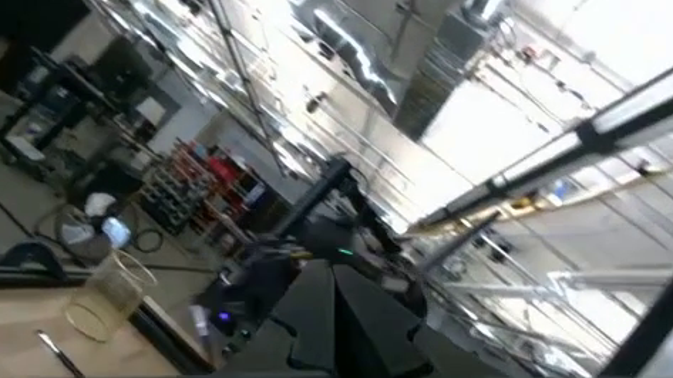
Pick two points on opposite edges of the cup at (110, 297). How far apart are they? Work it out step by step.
True size: about 6.9 cm
Opposite edges: (88, 279), (129, 313)
Size in pixels = sqrt((129 - 88)^2 + (313 - 279)^2) = 53 px
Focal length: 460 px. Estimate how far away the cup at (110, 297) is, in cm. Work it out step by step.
Distance = focal length * true size / size in pixels = 460 * 6.9 / 53 = 59.9 cm
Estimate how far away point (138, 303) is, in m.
0.621
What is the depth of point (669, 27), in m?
1.689
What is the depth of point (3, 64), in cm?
332.4
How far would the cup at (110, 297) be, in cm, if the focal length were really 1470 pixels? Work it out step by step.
Distance = focal length * true size / size in pixels = 1470 * 6.9 / 53 = 191.4 cm
